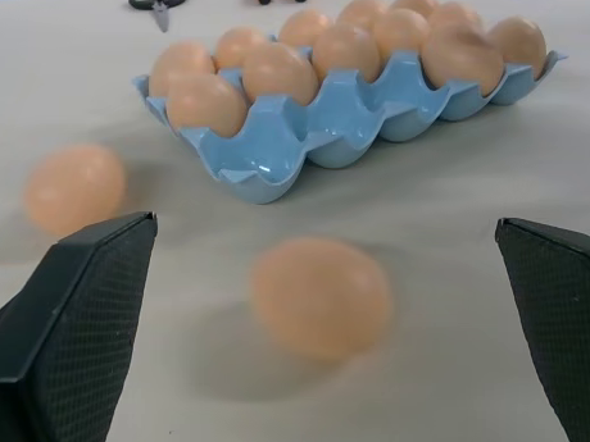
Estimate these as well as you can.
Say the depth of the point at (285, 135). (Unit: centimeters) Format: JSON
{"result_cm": 23.5}
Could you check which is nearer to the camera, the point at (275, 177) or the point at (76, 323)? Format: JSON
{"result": "point at (76, 323)"}
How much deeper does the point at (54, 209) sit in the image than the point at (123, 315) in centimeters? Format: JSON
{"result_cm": 13.2}
